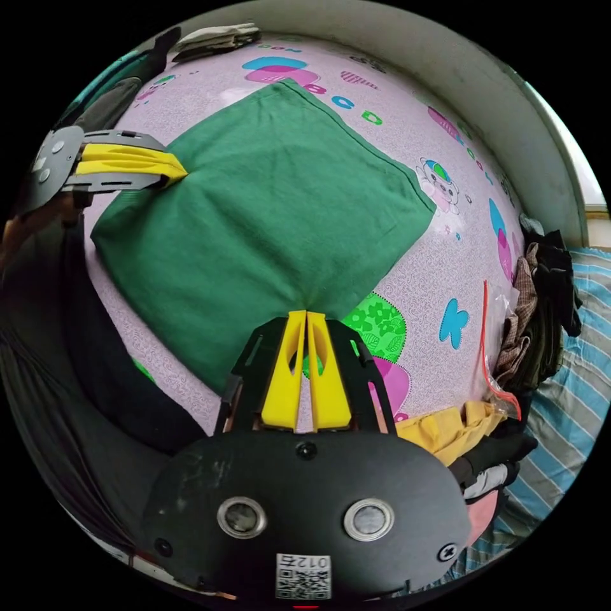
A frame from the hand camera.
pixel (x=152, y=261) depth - 150 mm
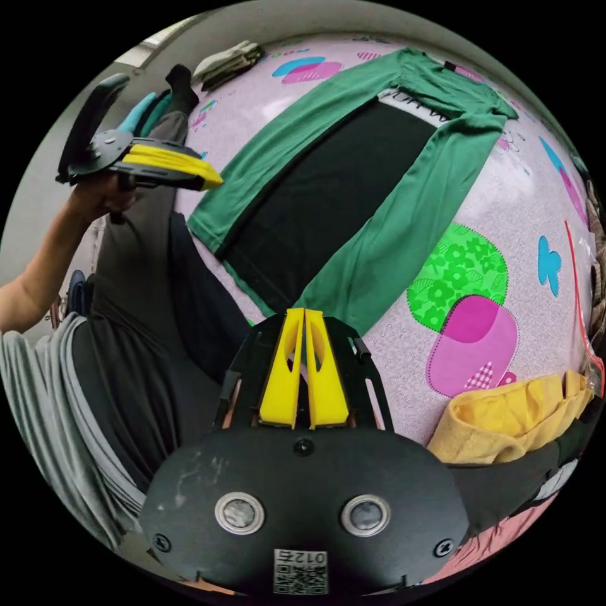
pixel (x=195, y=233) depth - 287 mm
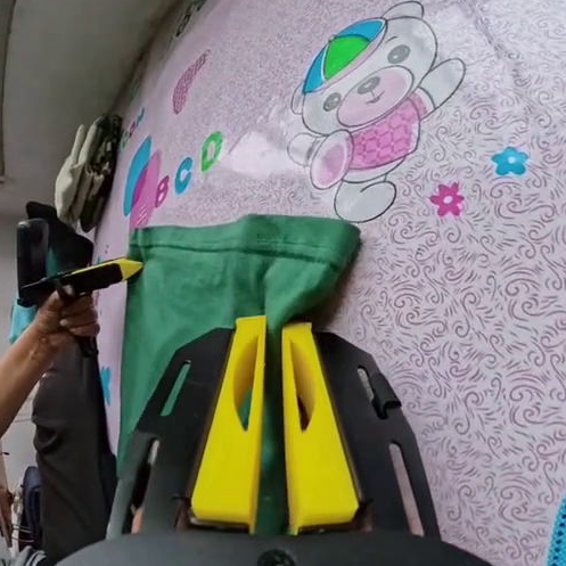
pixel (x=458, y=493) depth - 107 mm
